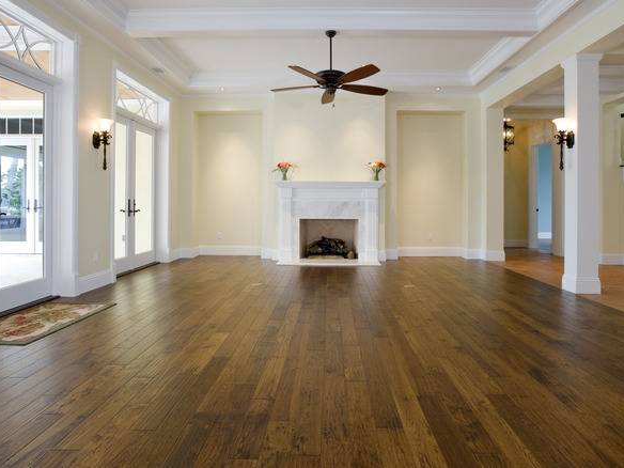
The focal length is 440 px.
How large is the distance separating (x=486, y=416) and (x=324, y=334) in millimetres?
1525

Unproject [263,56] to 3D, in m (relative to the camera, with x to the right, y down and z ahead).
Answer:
(-0.74, -2.71, 6.66)

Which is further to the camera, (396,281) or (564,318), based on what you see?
(396,281)

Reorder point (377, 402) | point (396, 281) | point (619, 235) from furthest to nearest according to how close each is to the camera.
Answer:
1. point (619, 235)
2. point (396, 281)
3. point (377, 402)

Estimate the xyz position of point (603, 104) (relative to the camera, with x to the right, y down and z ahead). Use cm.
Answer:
(505, -225, 740)

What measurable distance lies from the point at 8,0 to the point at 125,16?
1.49 m

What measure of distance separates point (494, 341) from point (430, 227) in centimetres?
562

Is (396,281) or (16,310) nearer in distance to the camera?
(16,310)

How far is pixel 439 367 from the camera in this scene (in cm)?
269

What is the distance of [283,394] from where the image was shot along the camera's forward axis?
2.29 meters

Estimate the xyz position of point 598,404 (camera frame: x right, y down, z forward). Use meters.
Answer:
(1.44, 0.85, 2.14)

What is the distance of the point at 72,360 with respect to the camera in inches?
112

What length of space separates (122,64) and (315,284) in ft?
13.1

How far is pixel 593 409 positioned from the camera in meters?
2.08

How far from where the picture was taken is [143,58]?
624cm

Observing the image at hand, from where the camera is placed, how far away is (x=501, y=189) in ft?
26.4

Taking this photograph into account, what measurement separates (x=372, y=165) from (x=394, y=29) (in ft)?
9.43

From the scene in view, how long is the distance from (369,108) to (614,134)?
4313 mm

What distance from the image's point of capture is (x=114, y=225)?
237 inches

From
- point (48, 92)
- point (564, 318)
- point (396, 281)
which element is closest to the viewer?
point (564, 318)

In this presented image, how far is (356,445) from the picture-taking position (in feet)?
5.88

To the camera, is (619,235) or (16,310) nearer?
(16,310)

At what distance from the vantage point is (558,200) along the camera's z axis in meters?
9.01
